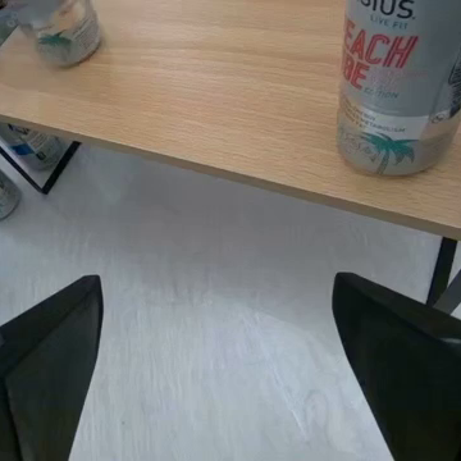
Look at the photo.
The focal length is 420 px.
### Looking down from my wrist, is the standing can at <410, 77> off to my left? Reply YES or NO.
NO

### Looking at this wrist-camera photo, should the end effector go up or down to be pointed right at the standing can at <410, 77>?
up

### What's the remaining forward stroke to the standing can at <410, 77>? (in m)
0.078 meters

